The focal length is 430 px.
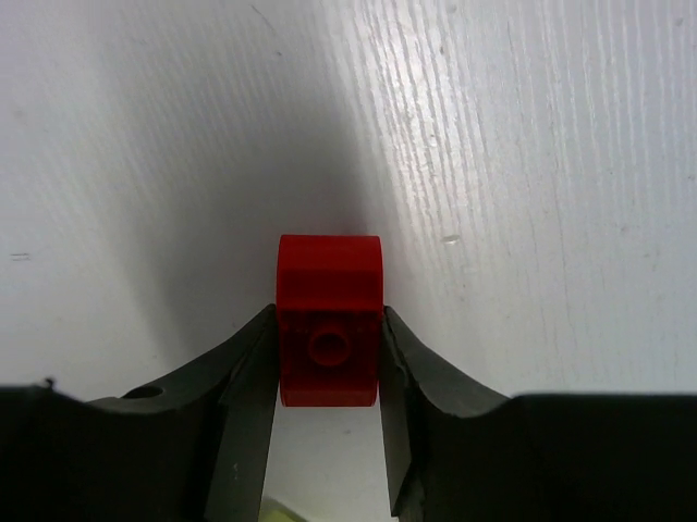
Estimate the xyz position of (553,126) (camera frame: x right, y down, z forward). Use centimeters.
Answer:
(6.9, -4.7, 14.2)

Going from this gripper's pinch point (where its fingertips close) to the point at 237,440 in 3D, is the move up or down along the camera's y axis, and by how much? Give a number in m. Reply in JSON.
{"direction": "down", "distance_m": 0.018}

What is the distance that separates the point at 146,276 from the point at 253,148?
0.061 metres

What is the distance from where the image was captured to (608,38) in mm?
134

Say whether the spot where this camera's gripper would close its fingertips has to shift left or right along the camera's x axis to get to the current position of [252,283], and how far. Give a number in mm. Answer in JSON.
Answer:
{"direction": "left", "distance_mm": 29}

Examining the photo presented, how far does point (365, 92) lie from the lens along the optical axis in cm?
13.7

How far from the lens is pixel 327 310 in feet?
0.416

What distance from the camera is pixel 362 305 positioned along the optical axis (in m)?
0.126

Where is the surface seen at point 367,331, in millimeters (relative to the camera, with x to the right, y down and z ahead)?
(6, 19, 130)

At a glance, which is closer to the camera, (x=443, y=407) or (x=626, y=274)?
(x=443, y=407)

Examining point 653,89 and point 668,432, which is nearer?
point 668,432

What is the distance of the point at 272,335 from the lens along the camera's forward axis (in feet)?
0.401

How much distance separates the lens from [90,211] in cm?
14.6

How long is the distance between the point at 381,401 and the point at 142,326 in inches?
3.77

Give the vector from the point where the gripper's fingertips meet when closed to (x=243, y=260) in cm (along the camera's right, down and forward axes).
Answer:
(-3.2, -1.9, 0.4)

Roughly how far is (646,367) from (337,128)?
0.511 feet

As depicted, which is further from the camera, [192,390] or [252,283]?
[252,283]

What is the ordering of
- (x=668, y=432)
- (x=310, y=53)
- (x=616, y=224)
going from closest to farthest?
(x=668, y=432) → (x=310, y=53) → (x=616, y=224)

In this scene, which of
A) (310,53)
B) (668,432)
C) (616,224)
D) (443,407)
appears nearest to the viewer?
(668,432)

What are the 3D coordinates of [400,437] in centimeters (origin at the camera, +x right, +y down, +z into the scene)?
(1.0, 3.4, 8.5)

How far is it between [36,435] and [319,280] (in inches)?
3.66

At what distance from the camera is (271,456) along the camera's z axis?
0.180 meters

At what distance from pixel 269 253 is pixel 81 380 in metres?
0.093

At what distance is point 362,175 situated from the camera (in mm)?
145

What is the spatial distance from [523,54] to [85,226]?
15.8 cm

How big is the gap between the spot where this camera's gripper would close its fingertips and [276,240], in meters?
0.032

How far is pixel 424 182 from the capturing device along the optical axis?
5.76 inches
